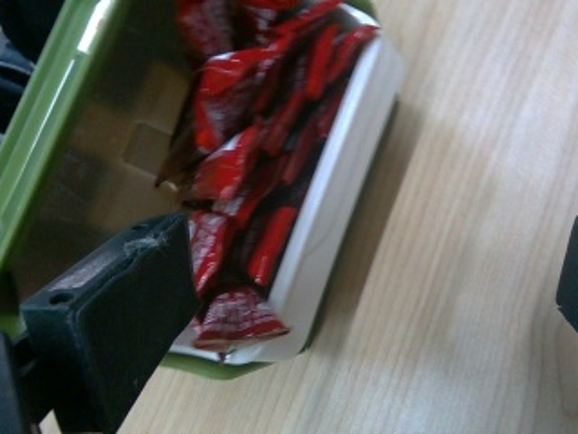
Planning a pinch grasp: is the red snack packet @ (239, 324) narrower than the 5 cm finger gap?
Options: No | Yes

Yes

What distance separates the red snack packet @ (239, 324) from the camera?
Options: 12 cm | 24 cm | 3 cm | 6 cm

12 cm

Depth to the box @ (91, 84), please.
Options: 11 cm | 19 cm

11 cm

